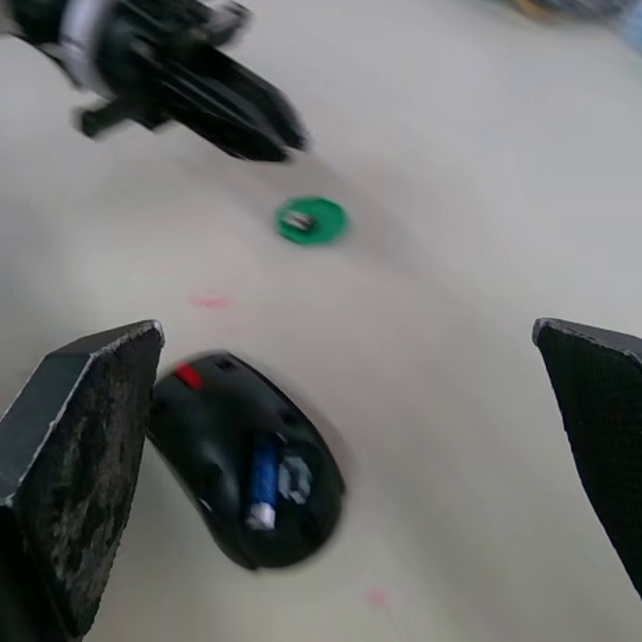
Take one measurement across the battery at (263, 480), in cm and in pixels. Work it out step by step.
True size ≈ 3.4 cm
Opposite edges: (260, 529), (267, 440)
Size in the image = √((267 − 260)² + (529 − 440)²) = 89 px
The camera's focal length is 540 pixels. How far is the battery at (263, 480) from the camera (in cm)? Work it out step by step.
Depth = focal length × true size ÷ size in the image = 540 × 3.4 ÷ 89 = 20.6 cm
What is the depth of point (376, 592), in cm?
20.7
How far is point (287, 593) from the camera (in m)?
0.208
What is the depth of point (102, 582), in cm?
7.1
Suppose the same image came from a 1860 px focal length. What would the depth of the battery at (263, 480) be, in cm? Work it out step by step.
Depth = focal length × true size ÷ size in the image = 1860 × 3.4 ÷ 89 = 71.1 cm
